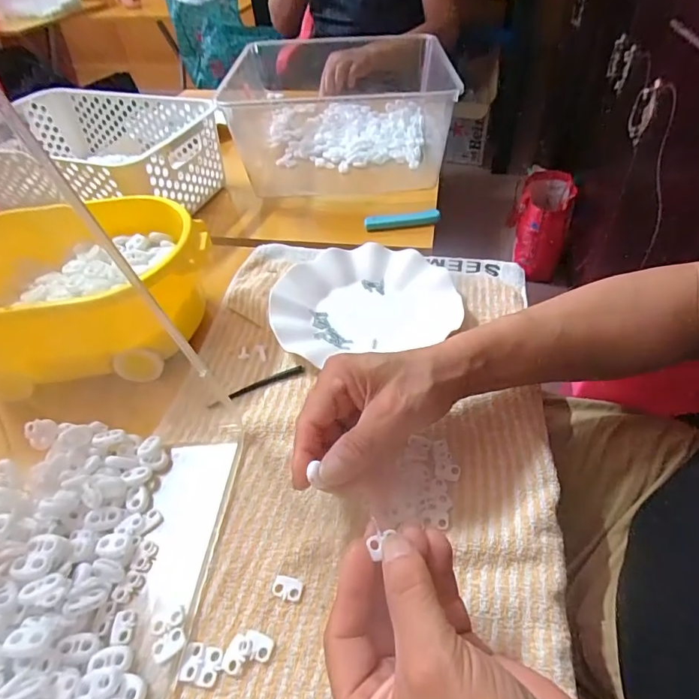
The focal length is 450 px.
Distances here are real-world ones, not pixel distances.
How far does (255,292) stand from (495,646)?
37.5 cm

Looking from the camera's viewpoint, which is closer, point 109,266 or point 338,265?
point 109,266

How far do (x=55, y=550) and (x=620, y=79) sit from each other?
1.224 m

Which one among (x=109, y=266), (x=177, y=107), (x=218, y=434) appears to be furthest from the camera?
(x=177, y=107)

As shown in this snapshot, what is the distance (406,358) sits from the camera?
0.303 meters

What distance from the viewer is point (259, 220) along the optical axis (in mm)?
640

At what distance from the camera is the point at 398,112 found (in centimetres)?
77.4

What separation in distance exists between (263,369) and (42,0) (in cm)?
242.4

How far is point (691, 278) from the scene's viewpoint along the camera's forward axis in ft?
1.112

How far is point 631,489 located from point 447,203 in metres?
1.516

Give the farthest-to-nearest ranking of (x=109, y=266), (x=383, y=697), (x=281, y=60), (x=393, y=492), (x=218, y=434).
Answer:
(x=281, y=60) → (x=109, y=266) → (x=218, y=434) → (x=393, y=492) → (x=383, y=697)

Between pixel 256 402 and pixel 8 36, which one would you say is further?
pixel 8 36

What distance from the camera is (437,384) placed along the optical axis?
0.294m

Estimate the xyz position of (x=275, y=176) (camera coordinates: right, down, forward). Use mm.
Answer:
(-114, -271, 706)

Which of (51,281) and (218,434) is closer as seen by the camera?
(218,434)

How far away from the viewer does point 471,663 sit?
180 mm

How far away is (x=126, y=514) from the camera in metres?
0.330

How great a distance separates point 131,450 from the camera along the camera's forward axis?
365 millimetres

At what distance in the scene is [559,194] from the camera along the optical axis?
4.007 feet

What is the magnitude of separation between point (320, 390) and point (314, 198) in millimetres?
418

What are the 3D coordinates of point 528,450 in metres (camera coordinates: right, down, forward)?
(0.138, 0.077, 0.341)

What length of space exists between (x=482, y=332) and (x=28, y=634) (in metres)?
0.328

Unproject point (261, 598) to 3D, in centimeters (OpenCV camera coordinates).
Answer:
(-5.4, 15.6, 29.2)
